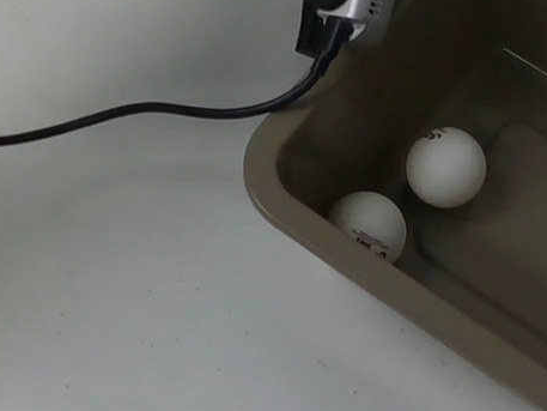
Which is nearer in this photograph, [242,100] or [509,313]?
[509,313]

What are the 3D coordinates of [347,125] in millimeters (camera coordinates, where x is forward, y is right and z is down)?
(517, 35, -38)

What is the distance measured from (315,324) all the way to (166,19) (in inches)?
7.82

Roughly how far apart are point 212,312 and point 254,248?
4.0cm

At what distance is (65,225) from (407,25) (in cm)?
19.5

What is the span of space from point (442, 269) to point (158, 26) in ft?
0.69

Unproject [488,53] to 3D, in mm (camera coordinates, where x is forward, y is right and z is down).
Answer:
(610, 121, -85)

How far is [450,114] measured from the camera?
1.938 ft

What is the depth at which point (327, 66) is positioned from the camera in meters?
0.48

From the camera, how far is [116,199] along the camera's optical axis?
566 millimetres

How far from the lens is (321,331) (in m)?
0.53

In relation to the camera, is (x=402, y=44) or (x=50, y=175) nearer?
(x=402, y=44)

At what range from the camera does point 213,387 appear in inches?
20.28

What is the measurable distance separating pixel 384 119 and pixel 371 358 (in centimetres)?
12.1

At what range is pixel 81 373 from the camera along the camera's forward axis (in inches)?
20.45

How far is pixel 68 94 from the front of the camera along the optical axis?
0.60m

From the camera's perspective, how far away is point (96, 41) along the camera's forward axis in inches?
24.17

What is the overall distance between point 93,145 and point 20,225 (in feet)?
0.19

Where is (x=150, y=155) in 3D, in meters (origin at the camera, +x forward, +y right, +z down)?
(0.579, -0.063, -0.025)

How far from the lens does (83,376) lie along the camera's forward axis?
519 millimetres
